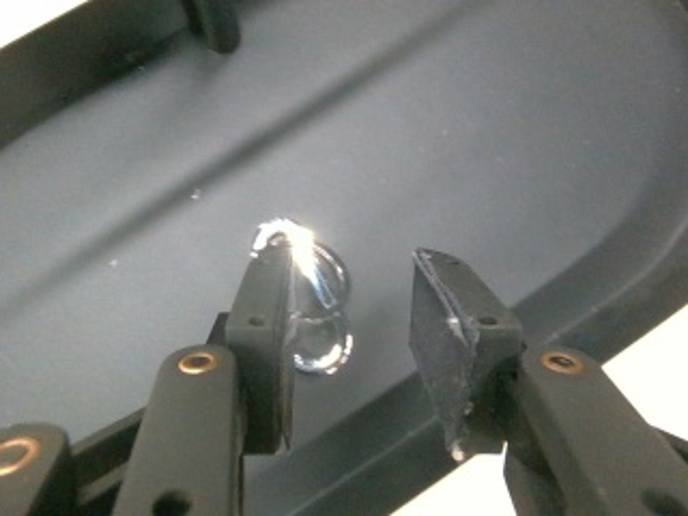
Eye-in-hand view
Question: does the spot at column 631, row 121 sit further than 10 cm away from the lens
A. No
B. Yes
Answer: B

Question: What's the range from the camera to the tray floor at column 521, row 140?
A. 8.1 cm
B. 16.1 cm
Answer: B

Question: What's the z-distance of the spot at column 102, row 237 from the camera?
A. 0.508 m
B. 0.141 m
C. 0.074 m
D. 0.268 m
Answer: B

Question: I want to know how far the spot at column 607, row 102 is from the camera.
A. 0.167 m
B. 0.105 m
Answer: A

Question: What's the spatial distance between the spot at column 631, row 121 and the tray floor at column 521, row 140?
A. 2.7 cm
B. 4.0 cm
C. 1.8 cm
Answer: B

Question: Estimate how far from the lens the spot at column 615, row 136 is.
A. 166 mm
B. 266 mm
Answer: A

